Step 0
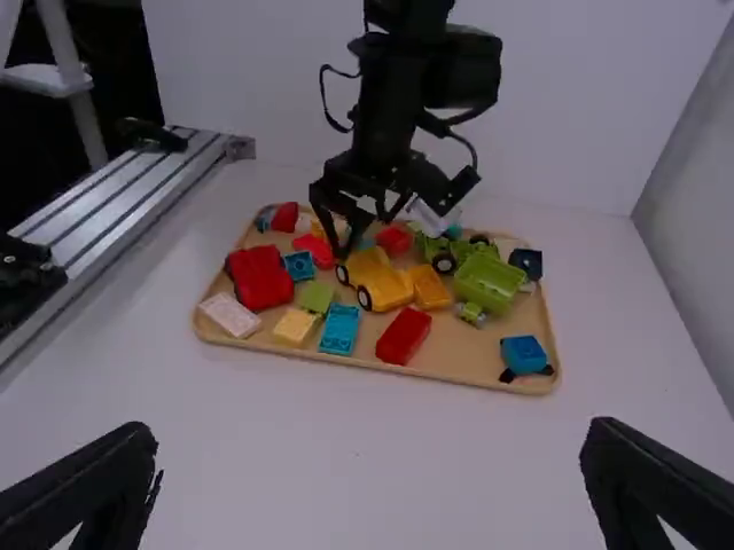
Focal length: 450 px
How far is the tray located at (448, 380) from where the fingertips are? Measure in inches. Approximately 13.9 inches.
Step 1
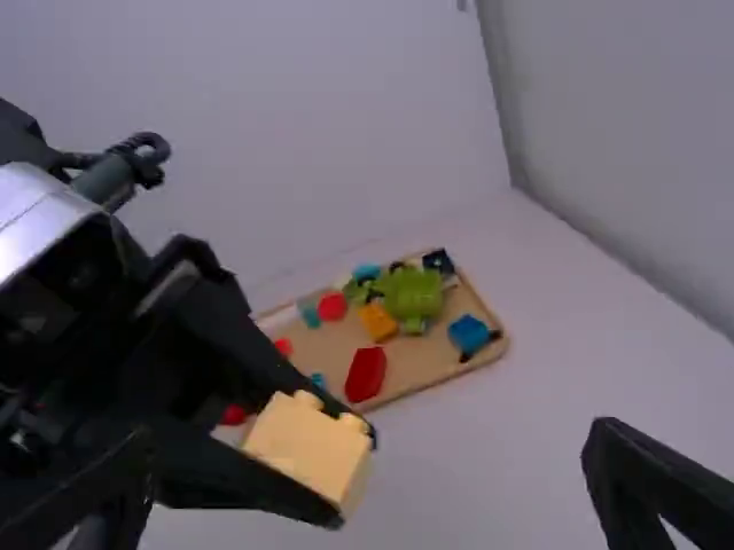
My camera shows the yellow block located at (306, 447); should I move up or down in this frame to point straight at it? That's a move down.
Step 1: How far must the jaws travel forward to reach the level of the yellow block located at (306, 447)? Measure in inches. Approx. 1.0 inches.
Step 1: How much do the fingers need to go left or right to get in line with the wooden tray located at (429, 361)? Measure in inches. Should be 2.6 inches to the right.
